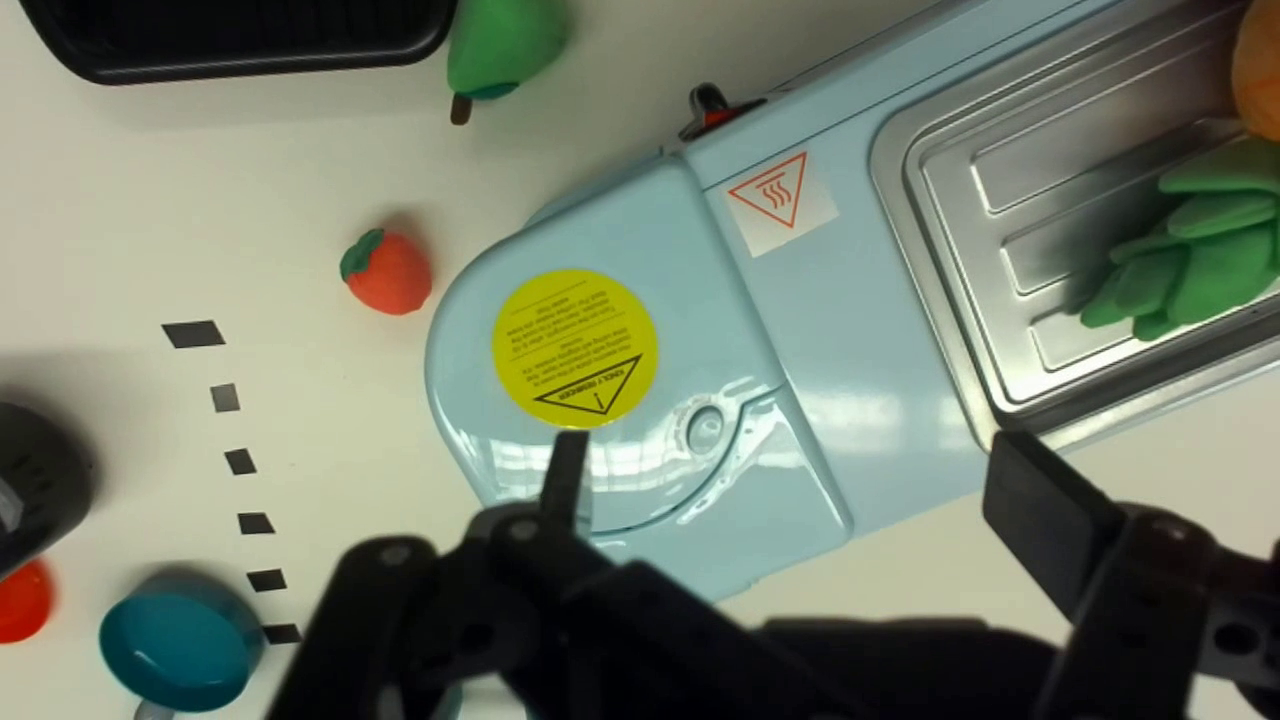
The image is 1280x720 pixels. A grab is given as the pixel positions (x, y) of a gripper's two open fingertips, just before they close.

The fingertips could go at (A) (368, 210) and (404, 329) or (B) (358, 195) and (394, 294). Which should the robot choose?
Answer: A

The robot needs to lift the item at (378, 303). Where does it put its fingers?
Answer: [[339, 295], [443, 237]]

